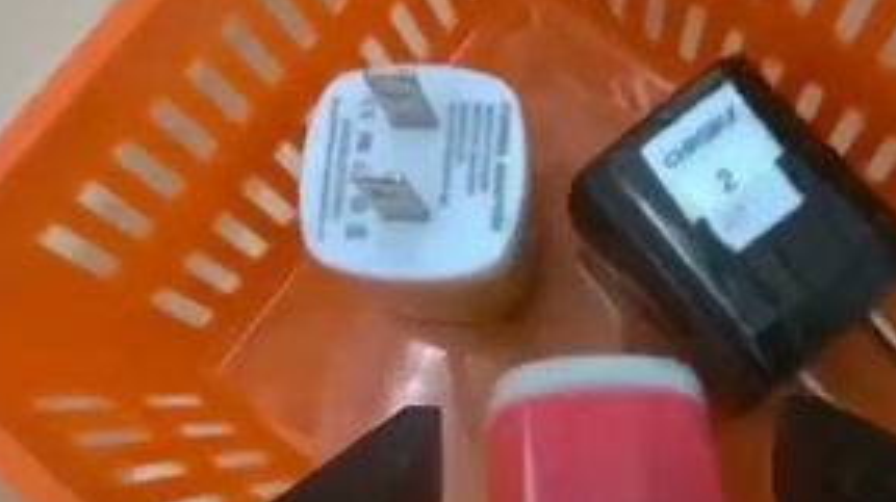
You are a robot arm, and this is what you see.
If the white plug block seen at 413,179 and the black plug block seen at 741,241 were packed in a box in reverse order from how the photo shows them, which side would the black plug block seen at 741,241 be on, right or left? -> left
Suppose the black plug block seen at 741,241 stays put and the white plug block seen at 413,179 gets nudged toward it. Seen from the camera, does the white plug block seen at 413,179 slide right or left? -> right
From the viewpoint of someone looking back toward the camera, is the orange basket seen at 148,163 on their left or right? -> right
